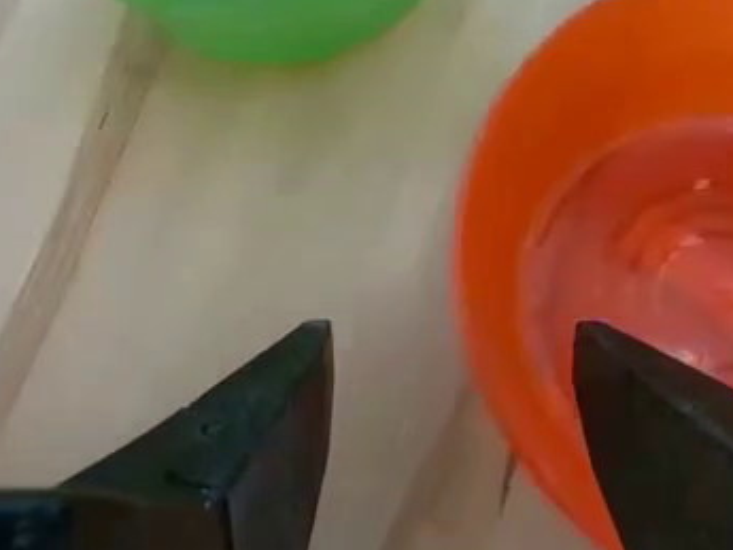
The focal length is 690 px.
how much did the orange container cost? can't tell from the photo
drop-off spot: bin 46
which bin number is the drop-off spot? bin 46
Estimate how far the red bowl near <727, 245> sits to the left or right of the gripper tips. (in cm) right: 6.6
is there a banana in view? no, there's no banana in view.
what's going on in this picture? a close-up from a gripper shows its two dark fingers over a pale wooden surface, with an orange round container on the right and part of a green one at the top.
